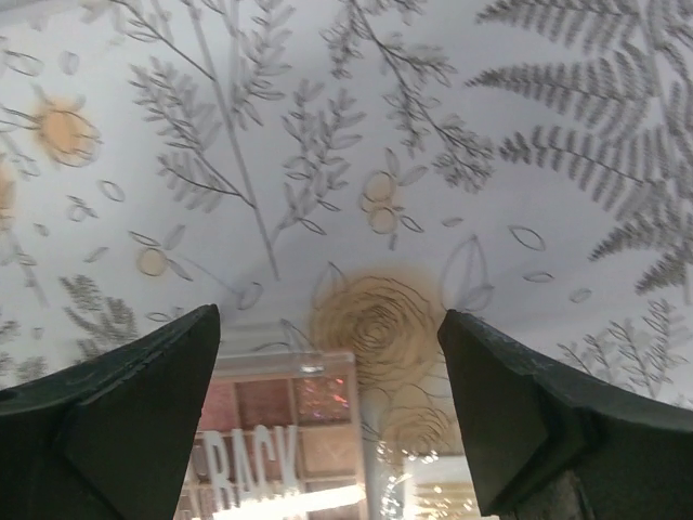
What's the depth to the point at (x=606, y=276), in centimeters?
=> 15.0
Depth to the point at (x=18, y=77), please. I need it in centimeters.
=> 14.0
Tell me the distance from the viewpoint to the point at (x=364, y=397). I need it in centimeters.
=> 16.0
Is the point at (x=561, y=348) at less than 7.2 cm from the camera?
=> No
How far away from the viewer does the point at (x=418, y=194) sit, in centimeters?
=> 14.5
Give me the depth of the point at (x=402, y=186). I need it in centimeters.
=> 14.5
